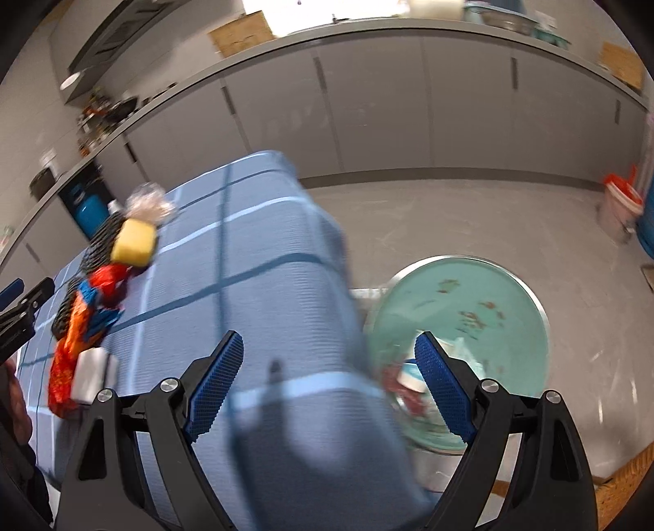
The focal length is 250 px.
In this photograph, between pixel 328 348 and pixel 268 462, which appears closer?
pixel 268 462

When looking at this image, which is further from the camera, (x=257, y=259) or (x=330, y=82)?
(x=330, y=82)

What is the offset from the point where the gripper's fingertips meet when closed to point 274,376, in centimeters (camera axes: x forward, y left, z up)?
(1.0, 3.3, -2.8)

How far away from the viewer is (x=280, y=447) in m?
0.110

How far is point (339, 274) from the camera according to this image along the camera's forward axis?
0.244 m

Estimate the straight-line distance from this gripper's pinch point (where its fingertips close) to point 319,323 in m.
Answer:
0.035

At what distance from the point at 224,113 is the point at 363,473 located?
1.307 m

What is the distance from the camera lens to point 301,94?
87.8cm

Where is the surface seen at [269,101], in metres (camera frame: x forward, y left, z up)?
(0.912, 0.252, 0.733)

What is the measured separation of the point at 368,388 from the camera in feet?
0.500

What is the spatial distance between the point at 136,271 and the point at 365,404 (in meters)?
0.316

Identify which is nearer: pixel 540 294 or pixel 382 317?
pixel 382 317

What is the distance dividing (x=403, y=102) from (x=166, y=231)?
3.253 feet

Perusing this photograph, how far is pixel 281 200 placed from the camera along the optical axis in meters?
0.280

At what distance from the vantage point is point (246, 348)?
0.521 feet

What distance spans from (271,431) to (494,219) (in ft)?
3.547

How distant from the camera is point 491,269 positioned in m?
0.261

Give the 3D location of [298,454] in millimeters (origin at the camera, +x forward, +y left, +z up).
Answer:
(107, 15, -98)

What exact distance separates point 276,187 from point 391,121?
874 millimetres

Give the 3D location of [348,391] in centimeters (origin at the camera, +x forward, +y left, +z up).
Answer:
(13.1, -1.2, -6.9)

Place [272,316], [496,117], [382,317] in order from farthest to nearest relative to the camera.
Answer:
[496,117] → [382,317] → [272,316]

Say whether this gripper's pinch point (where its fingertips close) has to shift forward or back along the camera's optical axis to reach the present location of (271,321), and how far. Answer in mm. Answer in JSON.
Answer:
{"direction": "forward", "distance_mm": 40}

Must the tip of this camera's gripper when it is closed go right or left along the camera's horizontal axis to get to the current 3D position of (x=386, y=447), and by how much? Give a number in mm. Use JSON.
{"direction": "right", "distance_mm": 34}

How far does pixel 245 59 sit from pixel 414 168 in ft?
3.020

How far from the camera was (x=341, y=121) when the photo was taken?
0.957 m

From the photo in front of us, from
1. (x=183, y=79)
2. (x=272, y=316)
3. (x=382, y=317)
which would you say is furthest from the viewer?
(x=183, y=79)

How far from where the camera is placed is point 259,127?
1.014 meters
